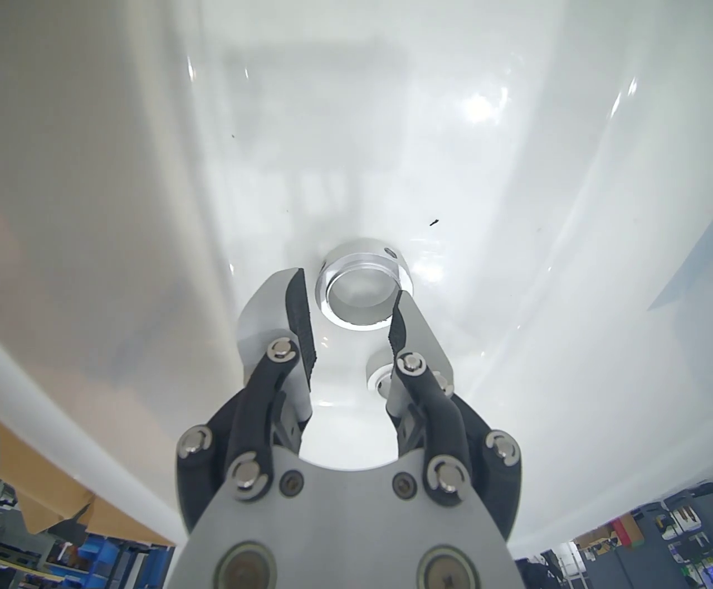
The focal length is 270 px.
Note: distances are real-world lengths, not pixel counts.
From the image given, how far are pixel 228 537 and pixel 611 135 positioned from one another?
0.189 meters

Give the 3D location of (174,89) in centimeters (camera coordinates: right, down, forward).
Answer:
(-6.4, -7.7, 9.3)

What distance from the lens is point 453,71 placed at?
0.093 metres

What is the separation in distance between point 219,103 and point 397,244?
95 mm

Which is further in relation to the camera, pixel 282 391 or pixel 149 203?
pixel 149 203

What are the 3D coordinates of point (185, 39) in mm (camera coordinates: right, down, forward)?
(-56, -90, 85)

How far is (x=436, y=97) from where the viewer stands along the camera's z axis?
0.323ft

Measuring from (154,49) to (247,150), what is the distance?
4.4cm

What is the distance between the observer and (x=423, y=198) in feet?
0.398

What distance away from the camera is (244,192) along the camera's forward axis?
118 millimetres

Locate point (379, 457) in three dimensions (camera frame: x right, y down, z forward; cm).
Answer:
(3.4, 16.9, 27.9)

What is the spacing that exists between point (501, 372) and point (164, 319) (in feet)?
0.720

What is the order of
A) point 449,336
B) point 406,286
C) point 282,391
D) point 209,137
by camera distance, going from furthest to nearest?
point 449,336, point 406,286, point 209,137, point 282,391

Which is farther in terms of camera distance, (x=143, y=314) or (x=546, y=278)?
(x=546, y=278)

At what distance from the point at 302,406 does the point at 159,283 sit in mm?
86

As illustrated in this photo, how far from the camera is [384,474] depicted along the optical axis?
0.060 m

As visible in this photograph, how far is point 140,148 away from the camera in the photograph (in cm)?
9.7

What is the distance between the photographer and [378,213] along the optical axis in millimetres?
125

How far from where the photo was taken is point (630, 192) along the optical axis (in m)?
0.118

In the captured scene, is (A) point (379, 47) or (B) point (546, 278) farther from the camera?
(B) point (546, 278)

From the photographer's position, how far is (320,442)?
0.831ft

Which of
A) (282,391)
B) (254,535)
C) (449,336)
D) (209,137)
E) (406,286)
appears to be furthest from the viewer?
(449,336)

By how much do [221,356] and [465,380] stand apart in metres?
0.176
